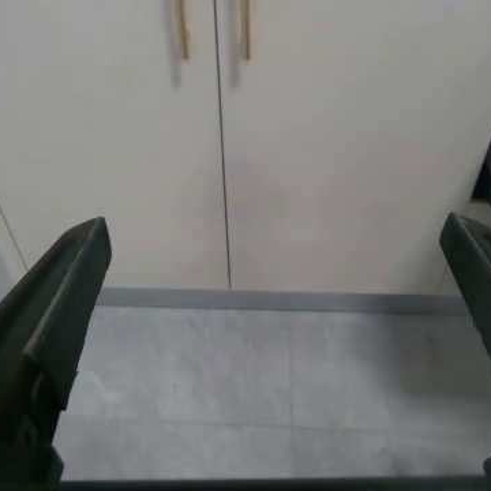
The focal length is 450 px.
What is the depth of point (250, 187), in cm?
71.4
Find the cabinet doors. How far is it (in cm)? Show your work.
Location: (358, 137)
Edge pixels: (224, 146), (486, 146)
Size in pixels = 486 - 224 = 262 px
True size ≈ 38.7 cm
Depth = focal length · true size / size in pixels = 450 · 38.7 / 262 = 66.5 cm
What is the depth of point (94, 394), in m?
0.826
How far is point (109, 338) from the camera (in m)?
0.909
